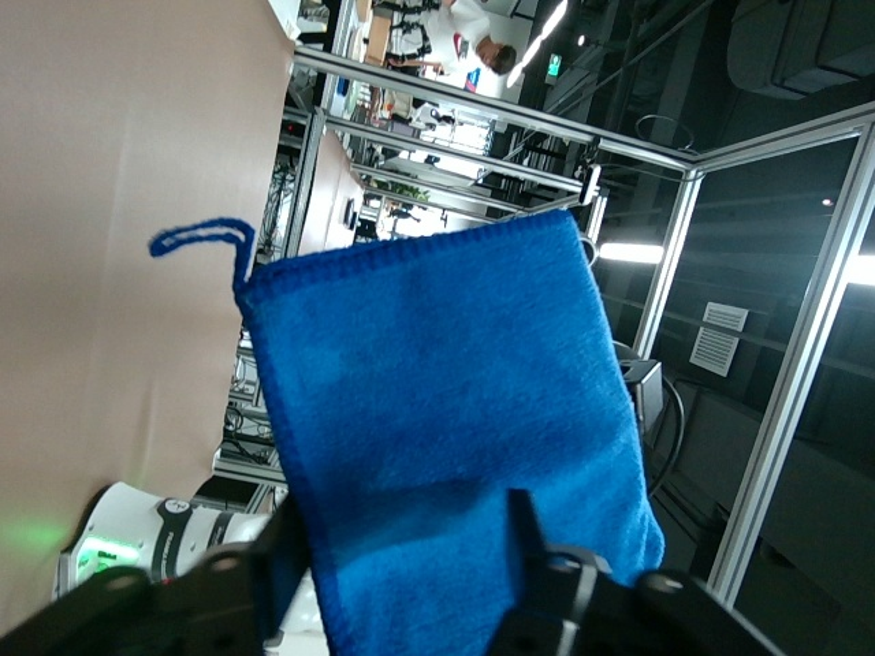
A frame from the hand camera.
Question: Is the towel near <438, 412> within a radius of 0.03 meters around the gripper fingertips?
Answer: No

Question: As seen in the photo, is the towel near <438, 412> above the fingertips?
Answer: Yes

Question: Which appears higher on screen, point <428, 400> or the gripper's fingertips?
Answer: Point <428, 400>

